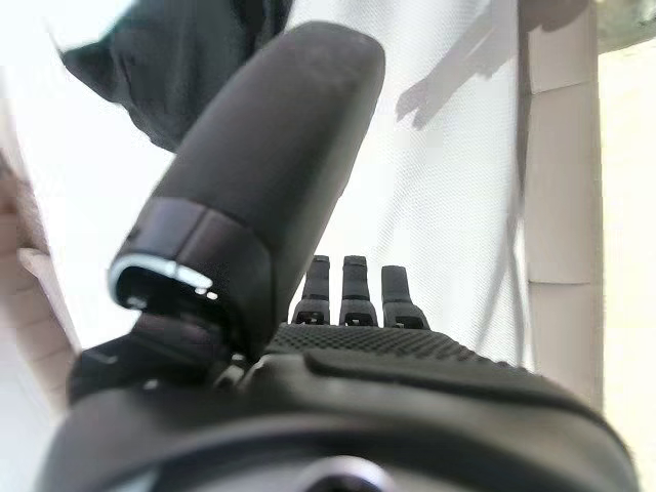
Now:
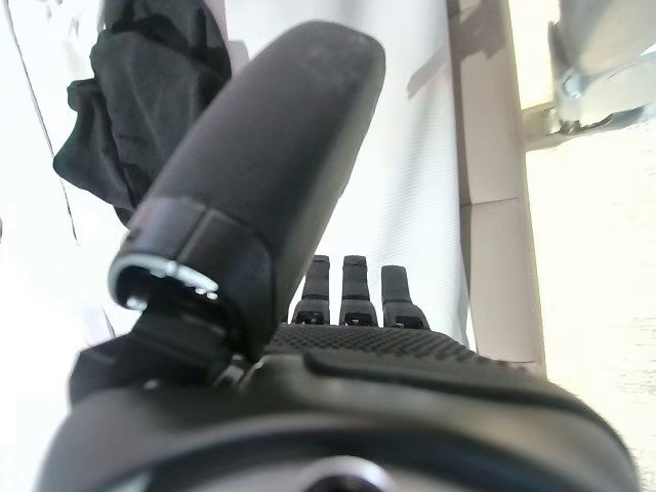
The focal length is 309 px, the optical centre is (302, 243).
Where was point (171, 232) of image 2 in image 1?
on the gripper
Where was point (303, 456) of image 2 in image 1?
on the gripper
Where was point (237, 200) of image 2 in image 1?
on the gripper
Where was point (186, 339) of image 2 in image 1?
on the gripper
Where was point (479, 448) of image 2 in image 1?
on the gripper
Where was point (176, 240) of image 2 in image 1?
on the gripper
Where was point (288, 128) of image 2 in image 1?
on the gripper
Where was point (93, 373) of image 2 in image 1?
on the gripper
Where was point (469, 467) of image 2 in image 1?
on the gripper
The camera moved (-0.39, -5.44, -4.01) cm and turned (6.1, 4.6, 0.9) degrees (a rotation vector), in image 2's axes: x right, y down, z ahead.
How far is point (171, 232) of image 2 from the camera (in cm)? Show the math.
Same point in image 1: it moves with the camera, so can't triangulate
Depth by eye ≈ 5.0 cm
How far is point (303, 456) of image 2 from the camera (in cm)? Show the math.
Same point in image 1: it moves with the camera, so can't triangulate
Depth by eye ≈ 4.2 cm
